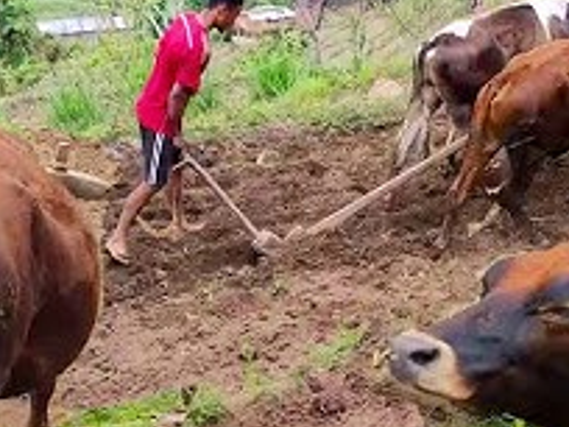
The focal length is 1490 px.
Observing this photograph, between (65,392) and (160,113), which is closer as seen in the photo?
(65,392)

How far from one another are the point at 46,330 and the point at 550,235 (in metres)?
4.26

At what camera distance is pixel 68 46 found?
912 inches

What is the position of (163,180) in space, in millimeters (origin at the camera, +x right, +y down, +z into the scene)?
(-785, -216, 9720)

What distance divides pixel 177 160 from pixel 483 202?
222 cm

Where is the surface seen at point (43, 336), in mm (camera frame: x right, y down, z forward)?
(-1056, 538, 6565)

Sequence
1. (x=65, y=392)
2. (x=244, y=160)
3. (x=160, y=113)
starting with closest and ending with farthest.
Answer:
(x=65, y=392)
(x=160, y=113)
(x=244, y=160)

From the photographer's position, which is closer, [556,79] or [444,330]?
[444,330]

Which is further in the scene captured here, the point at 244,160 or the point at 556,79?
the point at 244,160

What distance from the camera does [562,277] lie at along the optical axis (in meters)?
5.10

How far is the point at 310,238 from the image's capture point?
9990mm

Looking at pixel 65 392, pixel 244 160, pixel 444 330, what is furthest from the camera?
pixel 244 160

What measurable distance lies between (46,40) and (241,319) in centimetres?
1490

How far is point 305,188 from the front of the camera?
1137 cm

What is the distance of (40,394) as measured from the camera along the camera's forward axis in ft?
22.3

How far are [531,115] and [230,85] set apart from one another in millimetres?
7002

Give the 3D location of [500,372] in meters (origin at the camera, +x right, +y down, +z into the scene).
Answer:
(0.74, 0.54, 5.08)

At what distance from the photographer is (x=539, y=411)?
5.22 m

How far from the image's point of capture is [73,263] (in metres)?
6.52

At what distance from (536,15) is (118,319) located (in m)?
4.30

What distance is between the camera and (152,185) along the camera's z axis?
31.9ft

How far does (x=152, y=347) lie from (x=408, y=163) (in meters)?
3.55

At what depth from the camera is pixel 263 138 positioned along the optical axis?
511 inches
